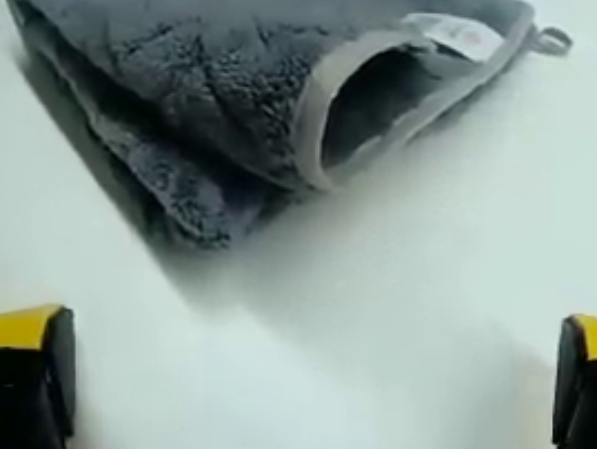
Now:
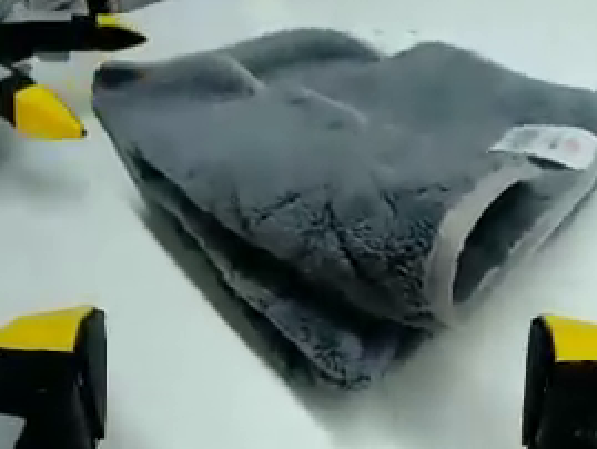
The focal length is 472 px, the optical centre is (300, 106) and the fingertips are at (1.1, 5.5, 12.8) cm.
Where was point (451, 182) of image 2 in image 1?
[333, 28]
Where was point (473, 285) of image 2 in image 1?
[351, 149]
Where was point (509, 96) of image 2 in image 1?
out of view
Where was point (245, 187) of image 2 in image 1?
[117, 21]
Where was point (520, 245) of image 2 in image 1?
[405, 119]
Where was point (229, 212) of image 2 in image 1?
[100, 49]
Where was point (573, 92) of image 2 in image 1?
out of view
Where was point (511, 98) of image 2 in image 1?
out of view
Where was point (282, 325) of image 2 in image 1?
[142, 172]
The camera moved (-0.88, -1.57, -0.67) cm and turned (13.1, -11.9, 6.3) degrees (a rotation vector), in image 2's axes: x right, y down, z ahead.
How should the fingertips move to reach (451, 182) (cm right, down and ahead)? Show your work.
In image 1: (333, 28)
Lens distortion: small
With the camera's turn undone = (333, 28) rotated by (-13.1, 11.9, -6.3) degrees = (431, 127)
Parallax in y = 127 - 182 = -55 px
Pixels from centre = 127 - 106 = 21 px
Depth = (focal length * move down - pixels from centre * move ahead) / parallax = (472 * (-1.57) - 21 * (-0.67)) / (-55) = (-741.04 - (-14.07)) / (-55) = -726.97 / (-55) = 13.2 cm
Right of the camera ~ 4.4 cm
Down from the camera ~ 2.2 cm
From the fingertips = (right, down, depth) - fingertips = (4.4, 2.2, 13.2) - (1.1, 5.5, 12.8) = (3.3, -3.3, 0.4) cm
Between the fingers? no
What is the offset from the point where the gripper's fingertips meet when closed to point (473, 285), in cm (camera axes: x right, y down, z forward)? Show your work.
In image 1: (351, 149)
Lens distortion: too large to triangulate
Depth by eye ~ 13.6 cm
Right of the camera ~ 5.6 cm
Down from the camera ~ 5.7 cm
From the fingertips = (right, down, depth) - fingertips = (5.6, 5.7, 13.6) - (1.1, 5.5, 12.8) = (4.5, 0.2, 0.8) cm
Between the fingers? maybe
